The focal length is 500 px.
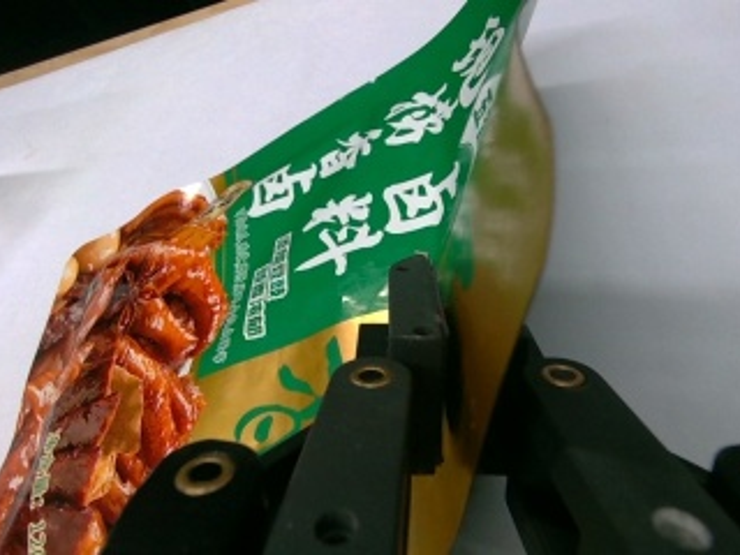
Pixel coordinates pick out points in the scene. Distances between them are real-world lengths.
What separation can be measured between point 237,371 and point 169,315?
0.127ft

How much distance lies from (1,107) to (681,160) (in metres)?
0.536

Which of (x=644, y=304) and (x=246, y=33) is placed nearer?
(x=644, y=304)

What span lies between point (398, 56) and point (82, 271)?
0.536 ft

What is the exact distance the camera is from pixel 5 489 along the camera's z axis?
0.156m

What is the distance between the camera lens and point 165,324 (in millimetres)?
168

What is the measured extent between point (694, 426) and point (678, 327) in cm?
2.3

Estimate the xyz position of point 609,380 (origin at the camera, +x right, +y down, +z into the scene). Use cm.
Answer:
(5.4, 2.3, 11.1)

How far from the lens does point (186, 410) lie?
0.142 metres

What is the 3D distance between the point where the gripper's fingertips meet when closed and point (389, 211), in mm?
53

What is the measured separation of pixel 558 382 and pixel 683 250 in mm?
74

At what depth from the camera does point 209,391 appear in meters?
0.147

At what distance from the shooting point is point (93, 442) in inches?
5.84

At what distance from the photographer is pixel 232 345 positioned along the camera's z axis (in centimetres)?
15.7

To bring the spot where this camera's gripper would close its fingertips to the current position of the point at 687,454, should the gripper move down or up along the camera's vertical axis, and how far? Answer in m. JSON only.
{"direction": "down", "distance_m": 0.029}

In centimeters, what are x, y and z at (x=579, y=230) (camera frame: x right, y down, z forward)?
(5.8, -1.3, 13.6)

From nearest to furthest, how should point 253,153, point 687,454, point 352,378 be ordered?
point 352,378 → point 687,454 → point 253,153

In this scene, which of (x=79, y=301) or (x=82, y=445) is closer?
(x=82, y=445)

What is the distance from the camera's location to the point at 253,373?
14.3 centimetres

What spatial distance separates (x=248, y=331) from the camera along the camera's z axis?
0.158 metres

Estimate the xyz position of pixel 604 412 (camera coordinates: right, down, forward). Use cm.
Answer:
(3.0, 1.7, 6.3)

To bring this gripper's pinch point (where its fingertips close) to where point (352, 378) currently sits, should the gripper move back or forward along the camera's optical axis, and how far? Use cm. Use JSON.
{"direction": "back", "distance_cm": 4.0}

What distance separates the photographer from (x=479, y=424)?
7.9 cm

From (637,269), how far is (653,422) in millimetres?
39

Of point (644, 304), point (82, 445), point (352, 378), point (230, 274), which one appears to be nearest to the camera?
point (352, 378)

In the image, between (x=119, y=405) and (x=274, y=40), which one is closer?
(x=119, y=405)

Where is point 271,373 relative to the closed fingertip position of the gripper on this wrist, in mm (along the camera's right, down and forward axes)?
(-41, 20, 27)
